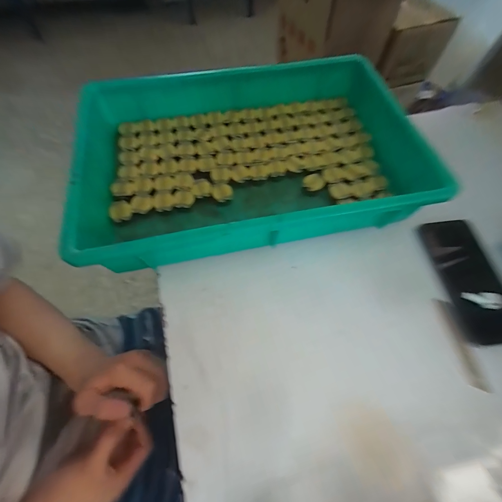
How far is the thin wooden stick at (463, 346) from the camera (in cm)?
27.7
